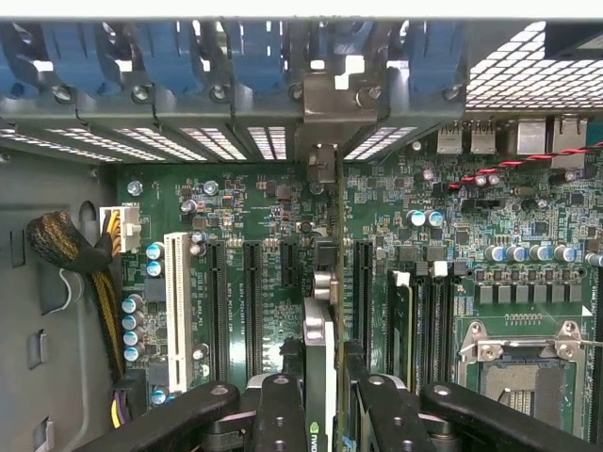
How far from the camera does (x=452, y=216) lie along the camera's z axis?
0.211m

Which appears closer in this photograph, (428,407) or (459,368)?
(428,407)

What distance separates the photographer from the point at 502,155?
0.195 m

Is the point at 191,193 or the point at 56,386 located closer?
the point at 56,386

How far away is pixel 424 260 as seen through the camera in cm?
21.0

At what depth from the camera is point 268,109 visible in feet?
0.322

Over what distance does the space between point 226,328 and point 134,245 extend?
0.068 metres

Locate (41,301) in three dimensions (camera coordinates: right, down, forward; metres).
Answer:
(-0.109, 0.030, 0.154)

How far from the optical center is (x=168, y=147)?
149 millimetres

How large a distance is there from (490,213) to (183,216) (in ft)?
0.572

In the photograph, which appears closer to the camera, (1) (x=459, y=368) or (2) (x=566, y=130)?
(2) (x=566, y=130)

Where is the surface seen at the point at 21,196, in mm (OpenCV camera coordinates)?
(-108, -13, 142)

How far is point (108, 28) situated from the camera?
0.277 ft

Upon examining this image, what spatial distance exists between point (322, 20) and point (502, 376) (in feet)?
0.751

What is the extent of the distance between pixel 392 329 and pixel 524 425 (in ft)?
0.432

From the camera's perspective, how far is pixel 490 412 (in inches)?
3.39

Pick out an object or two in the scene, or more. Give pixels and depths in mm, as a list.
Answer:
- green motherboard [245, 202]: 208 mm
- CPU socket [523, 377]: 216 mm
- gpu [320, 325]: 150 mm

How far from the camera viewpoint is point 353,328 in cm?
21.1
